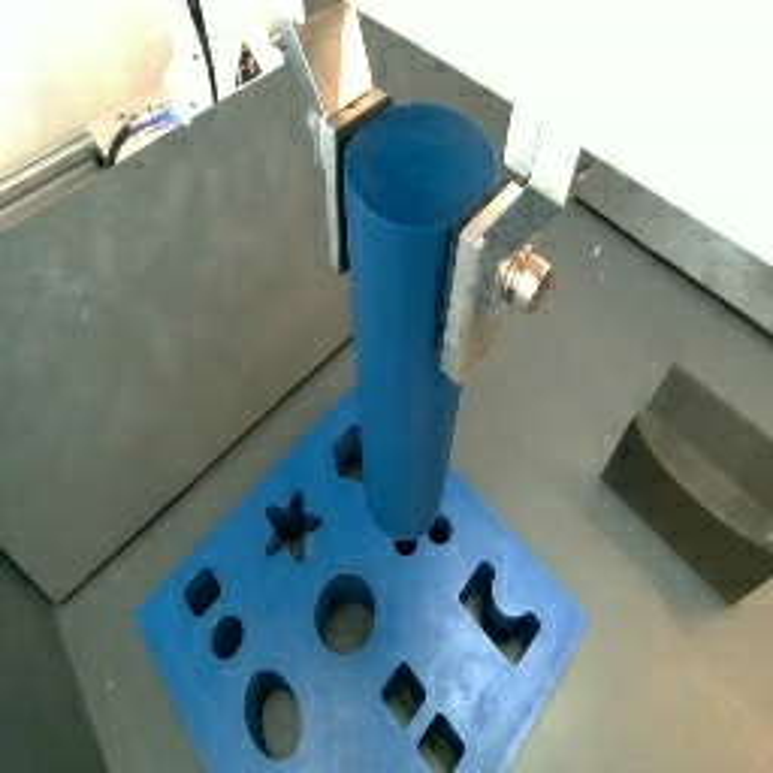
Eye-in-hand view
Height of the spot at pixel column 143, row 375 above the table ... 0.069 m.
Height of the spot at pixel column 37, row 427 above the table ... 0.088 m.
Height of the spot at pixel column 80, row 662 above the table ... 0.000 m.
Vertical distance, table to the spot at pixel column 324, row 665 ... 0.049 m.
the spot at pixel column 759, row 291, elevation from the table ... 0.022 m.
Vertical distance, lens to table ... 0.380 m.
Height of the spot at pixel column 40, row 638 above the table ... 0.024 m.
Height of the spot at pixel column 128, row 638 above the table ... 0.000 m.
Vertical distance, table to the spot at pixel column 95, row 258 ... 0.139 m.
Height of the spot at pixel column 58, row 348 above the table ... 0.112 m.
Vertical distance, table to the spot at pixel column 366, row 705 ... 0.048 m.
